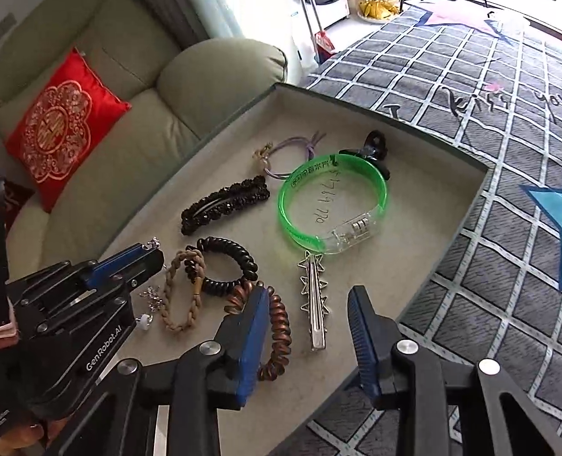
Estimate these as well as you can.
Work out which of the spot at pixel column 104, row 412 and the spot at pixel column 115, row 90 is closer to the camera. the spot at pixel column 104, row 412
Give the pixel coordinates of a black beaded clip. column 224, row 204
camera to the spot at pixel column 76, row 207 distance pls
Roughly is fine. 52cm
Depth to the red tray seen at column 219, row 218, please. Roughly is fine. I don't see the red tray anywhere in the frame.
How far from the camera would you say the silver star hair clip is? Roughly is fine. 16cm
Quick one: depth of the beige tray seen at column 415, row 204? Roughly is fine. 18cm
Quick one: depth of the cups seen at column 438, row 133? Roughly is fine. The camera can't see the cups from here.
